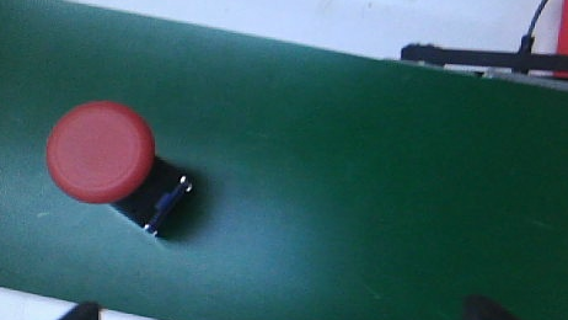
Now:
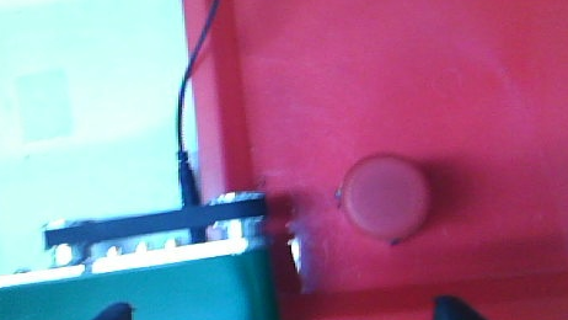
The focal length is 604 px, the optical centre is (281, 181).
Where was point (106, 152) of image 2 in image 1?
[441, 25]
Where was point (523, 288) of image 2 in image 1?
out of view
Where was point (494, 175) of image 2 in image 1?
out of view
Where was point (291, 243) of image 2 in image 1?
out of view
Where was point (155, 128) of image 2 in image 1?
[491, 21]
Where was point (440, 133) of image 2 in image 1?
out of view
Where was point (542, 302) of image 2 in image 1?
out of view
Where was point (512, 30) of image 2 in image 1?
out of view
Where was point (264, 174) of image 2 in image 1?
out of view
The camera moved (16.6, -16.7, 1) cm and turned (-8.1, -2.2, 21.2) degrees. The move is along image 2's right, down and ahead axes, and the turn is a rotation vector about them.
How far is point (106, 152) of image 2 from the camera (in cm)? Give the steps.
Same point in image 1: (441, 25)
Lens distortion: small
Corrected for the turn = (441, 25) rotated by (8.1, 2.2, -21.2) degrees = (387, -126)
Shift in x = 387 − 106 = 281 px
Pixels from centre = 387 − 281 = 106 px
Depth = (focal length × move right − pixels from centre × move ahead) / shift = (604 × 16.6 − 106 × 1) / 281 = (10026.4 − 106) / 281 = 9920.4 / 281 = 35.3 cm
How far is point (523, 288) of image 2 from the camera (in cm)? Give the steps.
Same point in image 1: out of view, so can't triangulate
Depth by eye ≈ 30.9 cm
